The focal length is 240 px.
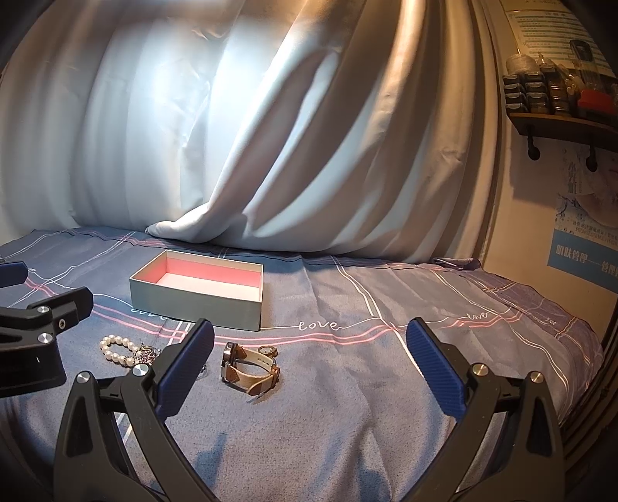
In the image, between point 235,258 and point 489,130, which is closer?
point 235,258

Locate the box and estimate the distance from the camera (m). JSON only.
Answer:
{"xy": [197, 299], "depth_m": 0.287}

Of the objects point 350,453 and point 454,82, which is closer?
point 350,453

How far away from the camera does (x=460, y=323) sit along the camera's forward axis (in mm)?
355

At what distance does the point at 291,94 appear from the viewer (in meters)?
0.393

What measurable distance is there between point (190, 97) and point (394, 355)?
2.283ft

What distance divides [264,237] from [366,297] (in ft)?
0.892

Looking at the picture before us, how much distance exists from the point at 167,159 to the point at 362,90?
52.2 cm

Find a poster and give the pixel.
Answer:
(587, 239)

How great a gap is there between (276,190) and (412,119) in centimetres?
43.4

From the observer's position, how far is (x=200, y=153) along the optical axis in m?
0.524

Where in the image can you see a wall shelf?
[562,127]

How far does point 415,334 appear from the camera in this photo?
97 millimetres

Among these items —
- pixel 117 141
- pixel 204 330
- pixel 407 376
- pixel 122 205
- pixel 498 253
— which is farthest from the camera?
pixel 498 253

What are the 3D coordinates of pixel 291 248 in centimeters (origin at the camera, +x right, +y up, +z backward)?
(-4.2, 0.3, -61.8)

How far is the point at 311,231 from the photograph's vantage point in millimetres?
593

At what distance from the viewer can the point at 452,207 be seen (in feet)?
2.359

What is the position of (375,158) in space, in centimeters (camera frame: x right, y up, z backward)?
(16.4, 22.0, -52.9)

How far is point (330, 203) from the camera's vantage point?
558mm

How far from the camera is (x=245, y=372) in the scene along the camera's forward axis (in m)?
0.229

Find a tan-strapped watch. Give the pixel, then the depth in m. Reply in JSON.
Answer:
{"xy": [249, 365], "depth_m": 0.242}
